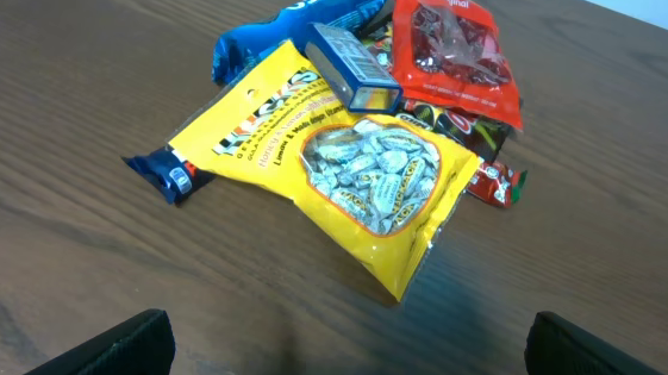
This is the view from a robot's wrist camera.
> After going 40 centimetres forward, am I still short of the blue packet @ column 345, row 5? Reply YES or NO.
NO
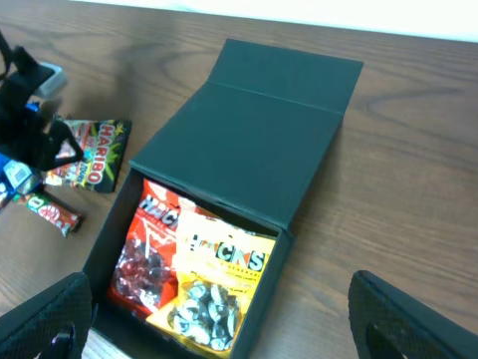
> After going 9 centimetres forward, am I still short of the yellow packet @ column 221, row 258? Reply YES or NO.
YES
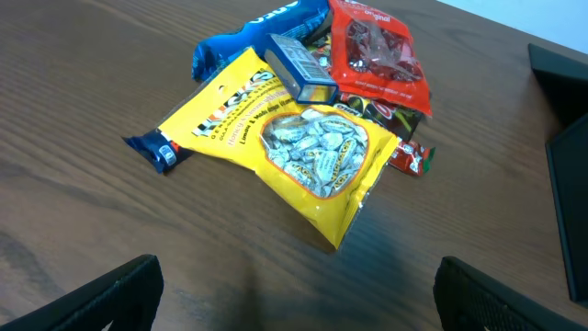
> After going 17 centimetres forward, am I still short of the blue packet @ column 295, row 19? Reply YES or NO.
YES
